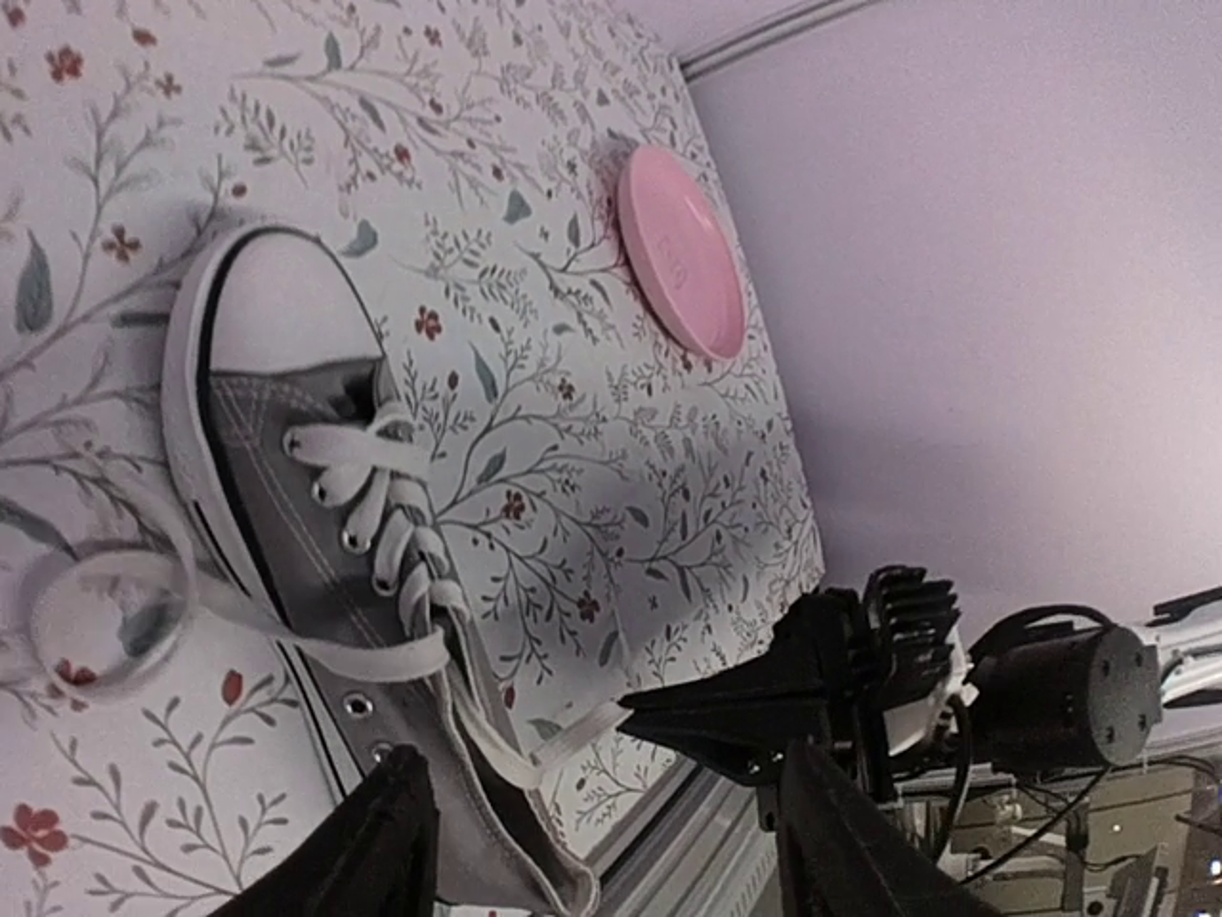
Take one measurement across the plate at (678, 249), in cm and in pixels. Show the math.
Physical size: about 19.2 cm
Edge pixels: (637, 147), (722, 360)
Apparent size = sqrt((722 - 637)^2 + (360 - 147)^2) = 229 px
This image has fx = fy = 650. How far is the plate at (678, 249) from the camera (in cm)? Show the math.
Depth = focal length * physical size / apparent size = 650 * 19.2 / 229 = 54.5 cm
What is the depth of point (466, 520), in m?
0.285
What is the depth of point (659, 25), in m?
0.696
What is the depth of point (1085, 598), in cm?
61.2
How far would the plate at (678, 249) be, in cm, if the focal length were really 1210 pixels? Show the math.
Depth = focal length * physical size / apparent size = 1210 * 19.2 / 229 = 101.4 cm
